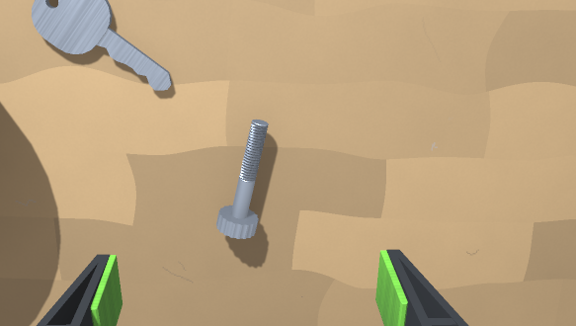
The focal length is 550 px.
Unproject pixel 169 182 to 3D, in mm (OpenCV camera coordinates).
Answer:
(-43, 7, 198)

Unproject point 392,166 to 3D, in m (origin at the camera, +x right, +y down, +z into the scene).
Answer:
(0.038, 0.001, 0.203)

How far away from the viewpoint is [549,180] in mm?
211

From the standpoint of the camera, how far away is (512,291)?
229 millimetres

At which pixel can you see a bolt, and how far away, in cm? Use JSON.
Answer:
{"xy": [240, 213], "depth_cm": 19.4}

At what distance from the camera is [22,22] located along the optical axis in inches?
6.76

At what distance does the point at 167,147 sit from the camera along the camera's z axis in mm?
193

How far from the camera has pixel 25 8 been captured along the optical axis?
17.0 cm

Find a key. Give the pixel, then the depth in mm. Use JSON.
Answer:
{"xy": [88, 26], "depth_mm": 171}

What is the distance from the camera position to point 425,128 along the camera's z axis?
0.652 feet

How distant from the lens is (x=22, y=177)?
0.192 m

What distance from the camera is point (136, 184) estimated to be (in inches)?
7.74
